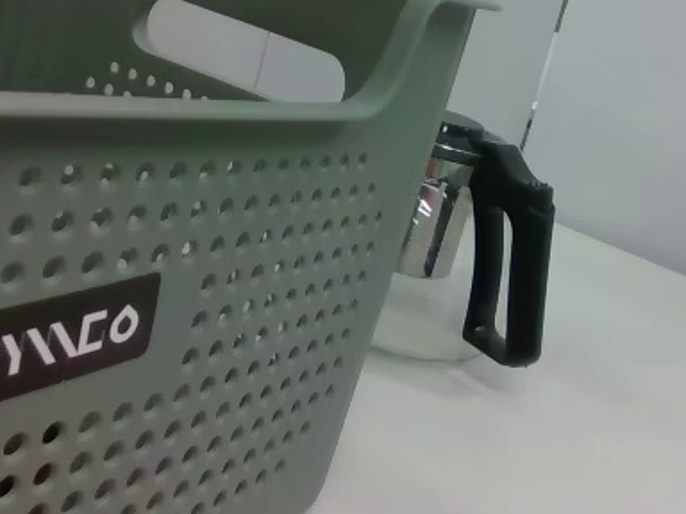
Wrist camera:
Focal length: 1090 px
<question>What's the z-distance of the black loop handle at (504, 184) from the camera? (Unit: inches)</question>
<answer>21.0 in</answer>
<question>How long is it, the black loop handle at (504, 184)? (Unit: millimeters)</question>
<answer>108 mm</answer>
